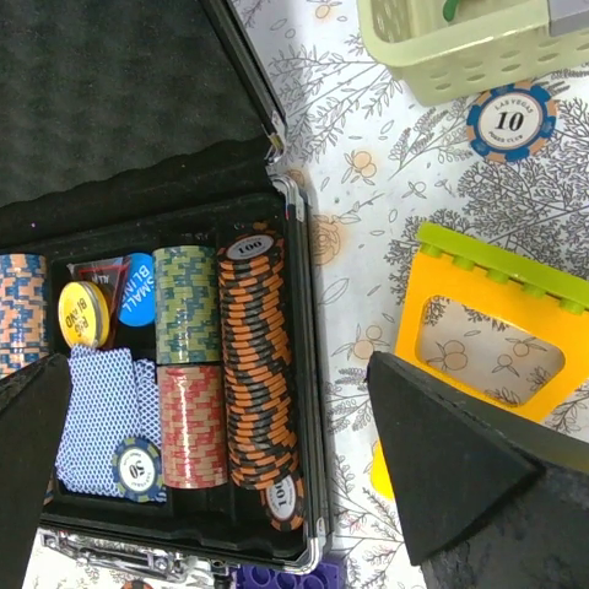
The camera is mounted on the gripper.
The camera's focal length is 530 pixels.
Q1. Camera-to-green basket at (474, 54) range? Reply in plain English.
A1. In camera coordinates, the green basket has a depth of 0.225 m.

Q2. Measure the sideways offset of the green basket from the jaws. Reply in plain English.
A2. The lateral move that lines the hand up with the green basket is 0.109 m to the right.

